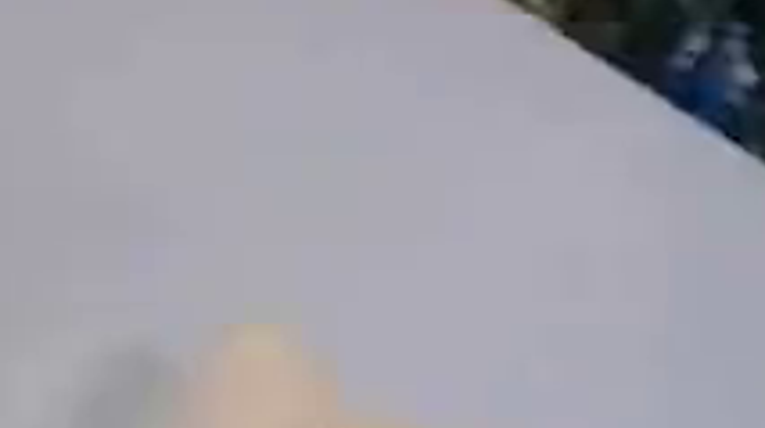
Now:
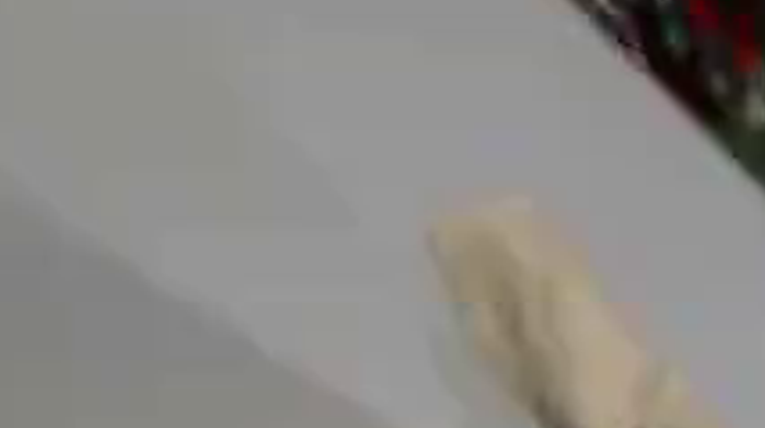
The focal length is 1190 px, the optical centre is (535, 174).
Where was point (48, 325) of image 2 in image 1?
out of view
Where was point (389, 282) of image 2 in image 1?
out of view
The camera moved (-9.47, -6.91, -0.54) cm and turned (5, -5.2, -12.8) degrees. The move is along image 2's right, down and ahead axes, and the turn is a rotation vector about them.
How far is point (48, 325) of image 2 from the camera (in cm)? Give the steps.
In image 1: out of view, so can't triangulate
Depth ≈ 25.1 cm
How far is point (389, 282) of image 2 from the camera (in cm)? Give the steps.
In image 1: out of view, so can't triangulate
Depth ≈ 34.5 cm
